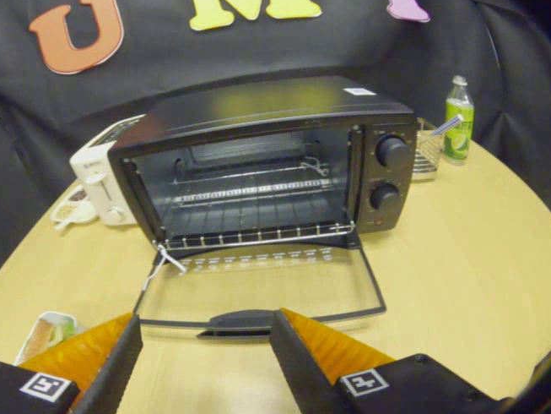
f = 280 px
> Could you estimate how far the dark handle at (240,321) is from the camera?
9.9 inches
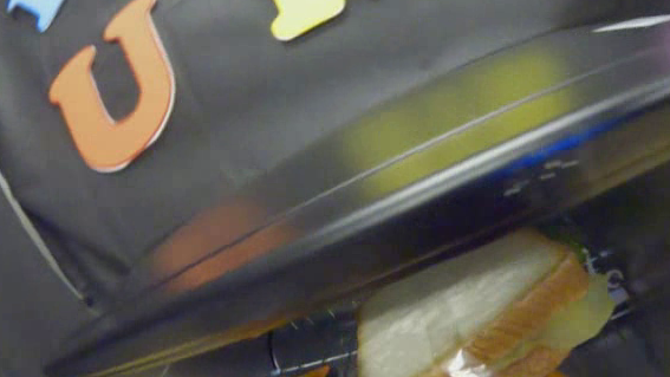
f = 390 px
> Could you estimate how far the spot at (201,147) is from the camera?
23.7 inches
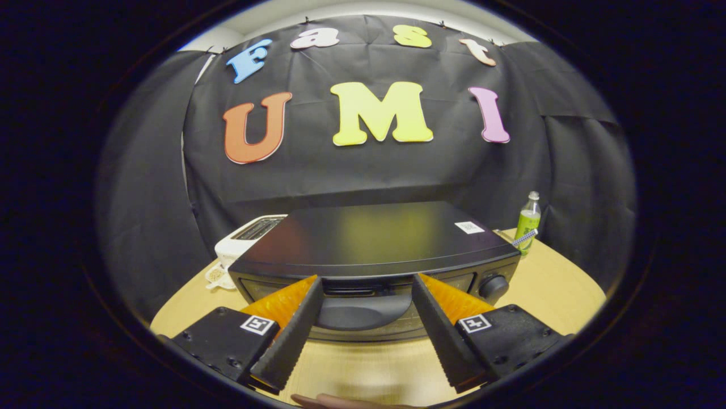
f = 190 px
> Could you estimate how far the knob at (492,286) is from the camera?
5.7 inches
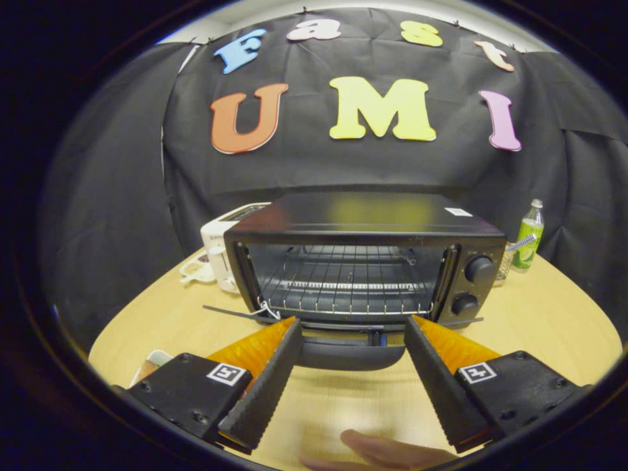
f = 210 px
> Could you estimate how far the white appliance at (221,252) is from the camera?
13.9 inches
